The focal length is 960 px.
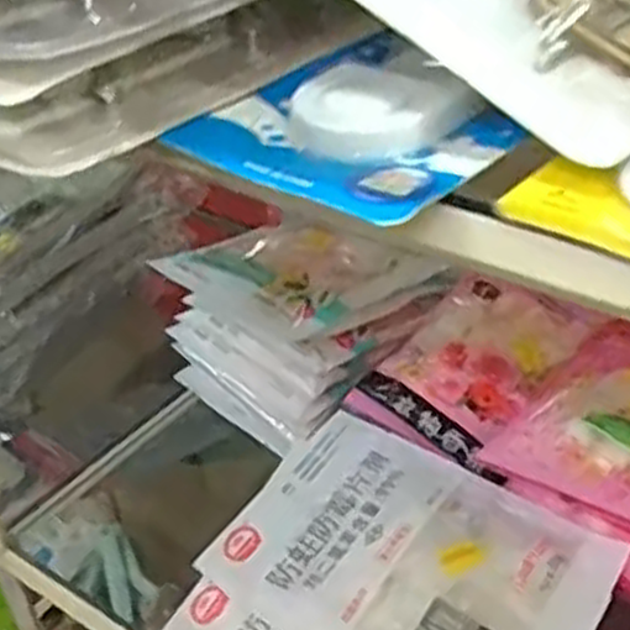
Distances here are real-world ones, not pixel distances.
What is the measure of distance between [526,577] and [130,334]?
20.98 inches

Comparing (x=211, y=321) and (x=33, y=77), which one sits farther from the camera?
(x=211, y=321)

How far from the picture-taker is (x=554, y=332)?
626mm

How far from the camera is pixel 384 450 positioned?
1.798 ft

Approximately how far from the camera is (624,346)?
606 mm

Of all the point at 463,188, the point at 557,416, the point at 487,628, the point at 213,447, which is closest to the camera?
the point at 463,188

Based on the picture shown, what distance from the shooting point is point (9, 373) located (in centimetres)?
71.6

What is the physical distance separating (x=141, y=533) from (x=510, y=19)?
0.83m

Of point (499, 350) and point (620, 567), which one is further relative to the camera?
point (499, 350)

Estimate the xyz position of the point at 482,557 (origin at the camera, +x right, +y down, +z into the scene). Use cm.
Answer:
(8.6, 12.4, 48.8)

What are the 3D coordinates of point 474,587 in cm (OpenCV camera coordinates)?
(8.0, 13.6, 47.6)

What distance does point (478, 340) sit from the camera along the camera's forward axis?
2.024 ft

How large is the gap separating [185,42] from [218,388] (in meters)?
0.41

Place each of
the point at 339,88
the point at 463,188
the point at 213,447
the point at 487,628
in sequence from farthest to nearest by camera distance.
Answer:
the point at 213,447
the point at 487,628
the point at 339,88
the point at 463,188

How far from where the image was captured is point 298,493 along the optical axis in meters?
0.54

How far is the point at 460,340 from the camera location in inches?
24.19

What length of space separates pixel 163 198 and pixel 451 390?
32.8cm

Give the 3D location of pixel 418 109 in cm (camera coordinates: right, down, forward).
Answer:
(3.0, -6.0, 28.3)

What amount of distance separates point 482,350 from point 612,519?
0.15m

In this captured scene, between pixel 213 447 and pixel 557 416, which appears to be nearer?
pixel 557 416

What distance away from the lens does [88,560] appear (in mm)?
1007

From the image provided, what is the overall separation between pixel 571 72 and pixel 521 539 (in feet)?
0.97

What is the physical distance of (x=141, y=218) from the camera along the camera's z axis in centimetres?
79.4
